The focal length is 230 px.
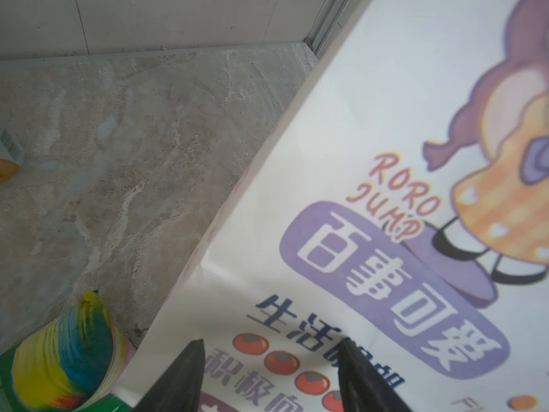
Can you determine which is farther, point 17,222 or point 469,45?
point 17,222

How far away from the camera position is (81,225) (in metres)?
0.199

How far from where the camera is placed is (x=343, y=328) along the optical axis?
91 mm

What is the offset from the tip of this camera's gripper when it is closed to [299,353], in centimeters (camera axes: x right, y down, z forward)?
(1.4, 0.2, 0.4)

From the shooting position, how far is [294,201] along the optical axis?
7.1cm

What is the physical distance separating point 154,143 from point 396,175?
0.270 meters

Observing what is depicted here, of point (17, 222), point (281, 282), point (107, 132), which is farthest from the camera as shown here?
point (107, 132)

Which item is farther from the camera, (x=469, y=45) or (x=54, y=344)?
(x=54, y=344)

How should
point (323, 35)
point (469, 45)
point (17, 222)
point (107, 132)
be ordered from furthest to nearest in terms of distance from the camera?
point (323, 35)
point (107, 132)
point (17, 222)
point (469, 45)

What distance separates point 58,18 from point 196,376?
0.373 meters

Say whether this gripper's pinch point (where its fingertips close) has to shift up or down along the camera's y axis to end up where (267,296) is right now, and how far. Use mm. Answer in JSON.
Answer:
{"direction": "up", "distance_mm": 23}

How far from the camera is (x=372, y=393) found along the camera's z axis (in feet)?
0.204

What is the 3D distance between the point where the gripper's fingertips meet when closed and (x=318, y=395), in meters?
0.034

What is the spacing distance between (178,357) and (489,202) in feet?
0.350

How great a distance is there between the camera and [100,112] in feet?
0.831

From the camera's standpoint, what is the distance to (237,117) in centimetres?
34.1

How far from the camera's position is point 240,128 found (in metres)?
0.334

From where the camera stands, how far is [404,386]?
9.7 centimetres

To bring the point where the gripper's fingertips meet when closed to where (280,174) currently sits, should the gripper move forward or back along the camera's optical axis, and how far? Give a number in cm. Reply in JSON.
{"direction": "back", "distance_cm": 2.4}

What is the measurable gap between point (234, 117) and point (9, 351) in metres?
0.307

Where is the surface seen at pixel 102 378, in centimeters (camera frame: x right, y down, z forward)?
(-11.2, 10.5, 14.1)

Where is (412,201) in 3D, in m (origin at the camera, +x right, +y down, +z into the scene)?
(0.041, -0.001, 0.069)

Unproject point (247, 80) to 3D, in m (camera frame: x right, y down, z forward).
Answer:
(-0.046, -0.192, 0.388)

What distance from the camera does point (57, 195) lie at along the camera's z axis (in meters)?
0.201

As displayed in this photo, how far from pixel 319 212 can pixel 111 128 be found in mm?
274

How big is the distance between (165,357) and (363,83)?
11.6 centimetres

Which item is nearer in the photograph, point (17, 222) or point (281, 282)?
point (281, 282)
